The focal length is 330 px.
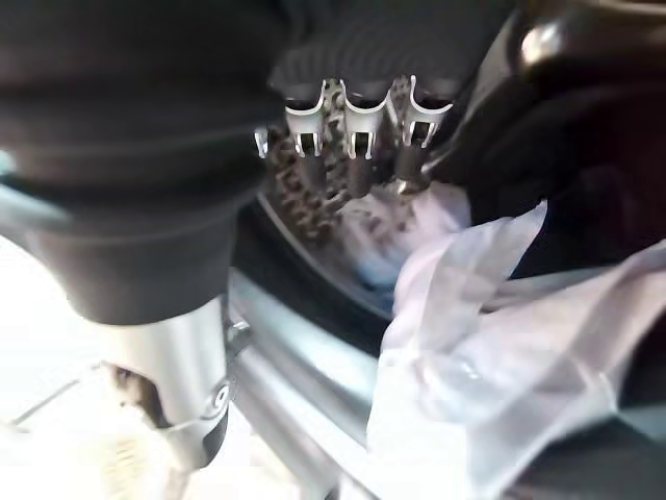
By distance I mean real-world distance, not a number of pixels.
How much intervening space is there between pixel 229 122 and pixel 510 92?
7.38 inches

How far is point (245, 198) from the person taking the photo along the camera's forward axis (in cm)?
6.4

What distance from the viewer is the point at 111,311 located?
0.067m

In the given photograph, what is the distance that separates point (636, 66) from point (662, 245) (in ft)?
0.298

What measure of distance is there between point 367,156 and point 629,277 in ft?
0.353

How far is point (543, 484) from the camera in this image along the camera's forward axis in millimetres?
123

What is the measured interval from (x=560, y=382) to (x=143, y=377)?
0.131m

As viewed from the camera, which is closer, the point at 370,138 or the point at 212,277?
the point at 212,277

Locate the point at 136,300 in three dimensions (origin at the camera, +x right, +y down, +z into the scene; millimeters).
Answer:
(-36, 7, 66)

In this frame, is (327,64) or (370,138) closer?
(327,64)

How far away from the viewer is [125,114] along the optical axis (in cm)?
4.5

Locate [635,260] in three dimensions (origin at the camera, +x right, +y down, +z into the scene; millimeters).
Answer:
(115, -2, 118)

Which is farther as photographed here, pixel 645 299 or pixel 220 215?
pixel 645 299

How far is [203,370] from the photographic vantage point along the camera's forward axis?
8.2 cm

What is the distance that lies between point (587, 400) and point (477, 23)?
120mm

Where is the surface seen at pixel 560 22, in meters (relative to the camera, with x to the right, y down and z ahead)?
(0.119, -0.120, 0.160)

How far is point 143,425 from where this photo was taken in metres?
0.080

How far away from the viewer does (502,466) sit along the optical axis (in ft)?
0.367

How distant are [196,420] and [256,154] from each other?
0.069 meters

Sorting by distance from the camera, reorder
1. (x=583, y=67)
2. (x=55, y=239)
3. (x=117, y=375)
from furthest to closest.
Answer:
(x=583, y=67) > (x=117, y=375) > (x=55, y=239)

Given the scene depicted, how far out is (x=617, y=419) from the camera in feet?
0.379

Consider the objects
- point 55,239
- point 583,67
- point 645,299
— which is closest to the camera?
point 55,239

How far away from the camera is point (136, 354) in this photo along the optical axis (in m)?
0.073
